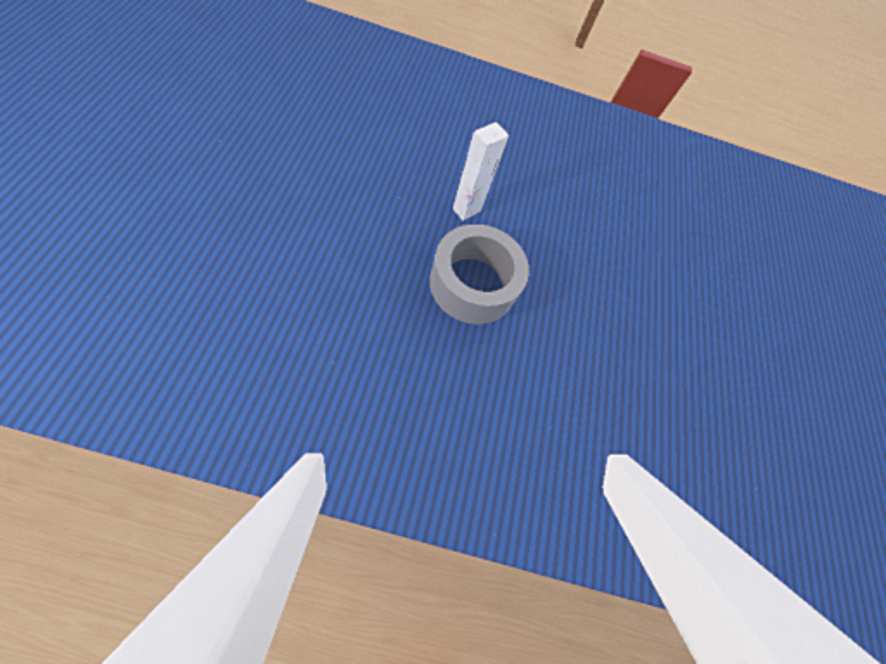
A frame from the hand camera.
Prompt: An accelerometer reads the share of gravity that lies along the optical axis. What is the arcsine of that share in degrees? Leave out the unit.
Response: 64

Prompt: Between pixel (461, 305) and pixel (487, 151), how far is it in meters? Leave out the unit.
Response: 0.171

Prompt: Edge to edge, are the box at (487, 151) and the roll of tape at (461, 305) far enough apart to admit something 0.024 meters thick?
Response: yes

